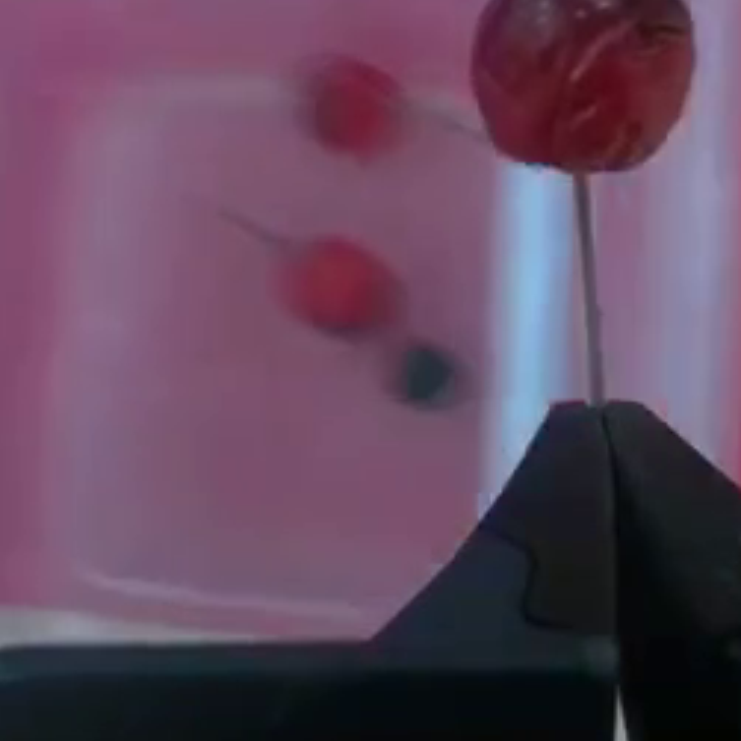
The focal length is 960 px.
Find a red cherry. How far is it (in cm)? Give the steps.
Pixel: (340, 281)
Endpoints: (287, 261), (393, 314)
Size in pixels = √((393 − 287)² + (314 − 261)²) = 119 px
Actual size ≈ 2.8 cm
Distance = focal length × actual size / size in pixels = 960 × 2.8 / 119 = 22.6 cm
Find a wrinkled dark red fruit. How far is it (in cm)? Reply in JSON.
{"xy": [583, 30], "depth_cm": 10.2}
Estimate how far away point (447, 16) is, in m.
0.201
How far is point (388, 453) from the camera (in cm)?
21.7
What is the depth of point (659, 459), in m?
0.089
